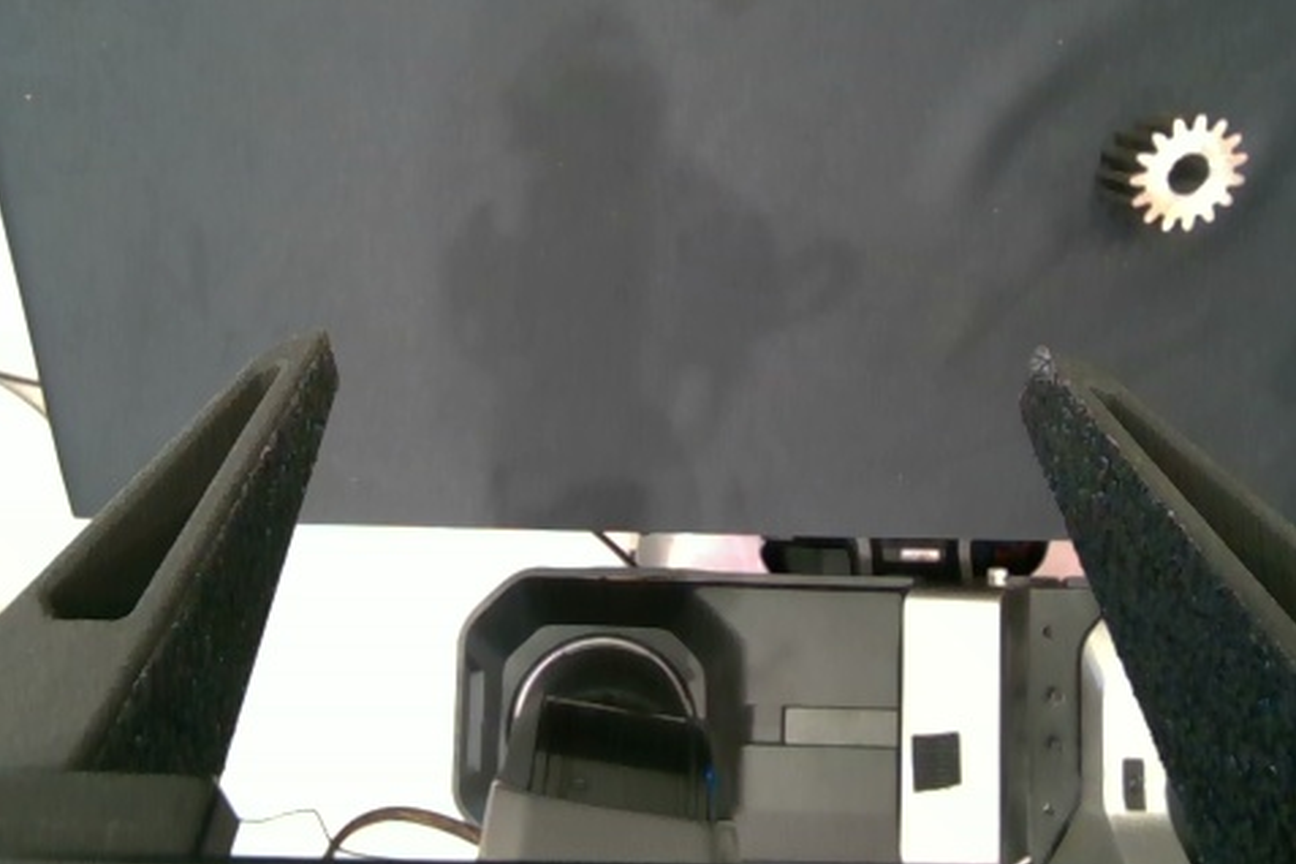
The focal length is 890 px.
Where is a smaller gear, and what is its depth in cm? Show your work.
Position in the image: (1169, 161)
Edge pixels: (1130, 129), (1229, 206)
Apparent span = √((1229 − 1130)² + (206 − 129)²) = 125 px
Real span ≈ 4.6 cm
Distance = focal length × real span / apparent span = 890 × 4.6 / 125 = 32.8 cm
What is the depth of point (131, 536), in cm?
8.6
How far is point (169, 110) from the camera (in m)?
0.34
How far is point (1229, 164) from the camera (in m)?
0.32
